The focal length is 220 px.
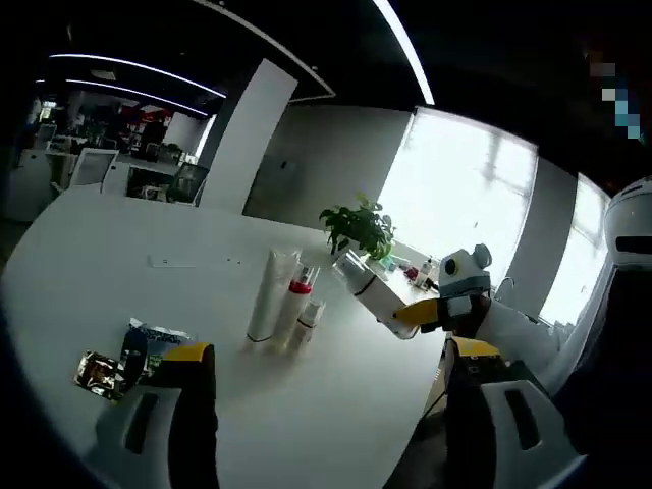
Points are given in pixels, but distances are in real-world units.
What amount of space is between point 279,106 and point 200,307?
3094mm

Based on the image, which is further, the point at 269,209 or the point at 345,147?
the point at 269,209

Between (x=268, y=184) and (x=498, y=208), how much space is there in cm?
340.7

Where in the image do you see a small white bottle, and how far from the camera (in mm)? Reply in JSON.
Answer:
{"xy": [309, 321], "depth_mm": 309}

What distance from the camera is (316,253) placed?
1.049 meters

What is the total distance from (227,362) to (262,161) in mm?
3898

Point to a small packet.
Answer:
(97, 371)

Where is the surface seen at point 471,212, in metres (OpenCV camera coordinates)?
(1.572, -0.358, 2.020)

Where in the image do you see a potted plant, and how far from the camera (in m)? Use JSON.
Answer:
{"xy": [360, 224], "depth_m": 1.013}

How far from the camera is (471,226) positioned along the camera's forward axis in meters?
2.016

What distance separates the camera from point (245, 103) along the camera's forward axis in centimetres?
219.0

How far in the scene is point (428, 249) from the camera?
2.279 metres

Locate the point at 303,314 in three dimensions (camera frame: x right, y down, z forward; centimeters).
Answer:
(-4.2, 10.6, 31.3)

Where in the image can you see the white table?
[91,255]

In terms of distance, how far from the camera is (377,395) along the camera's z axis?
0.986ft

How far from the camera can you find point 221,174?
2434 millimetres

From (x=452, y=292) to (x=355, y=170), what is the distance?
8.841ft

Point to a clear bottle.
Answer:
[366, 290]

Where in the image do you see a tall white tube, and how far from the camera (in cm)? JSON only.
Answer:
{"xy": [267, 296], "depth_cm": 27.3}

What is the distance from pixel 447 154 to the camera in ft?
7.113

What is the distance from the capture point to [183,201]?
1.639m

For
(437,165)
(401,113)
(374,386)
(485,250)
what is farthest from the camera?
(401,113)

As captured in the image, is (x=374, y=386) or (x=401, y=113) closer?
(x=374, y=386)
